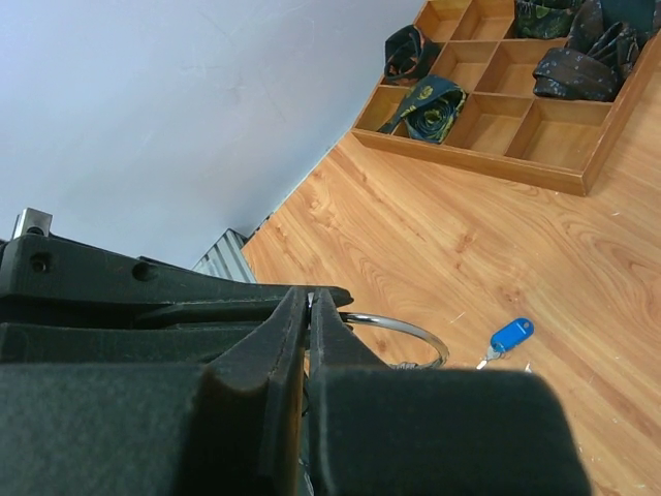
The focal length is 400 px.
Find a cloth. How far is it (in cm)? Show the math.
Position in the image: (432, 103)
Edges: (410, 136), (452, 82)
Span in the image = √((452 - 410)² + (136 - 82)²) = 68 px
Physical span ≈ 8.8 cm
Depth = focal length × physical span / span in the image = 400 × 8.8 / 68 = 51.8 cm
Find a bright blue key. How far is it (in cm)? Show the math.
Position in the image: (514, 333)
Edges: (493, 347), (531, 322)
Span in the image = √((531 - 493)² + (347 - 322)²) = 45 px
Physical span ≈ 4.8 cm
Depth = focal length × physical span / span in the image = 400 × 4.8 / 45 = 42.7 cm
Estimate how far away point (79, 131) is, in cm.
58.6
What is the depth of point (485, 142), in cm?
54.4
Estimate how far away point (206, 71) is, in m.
0.616
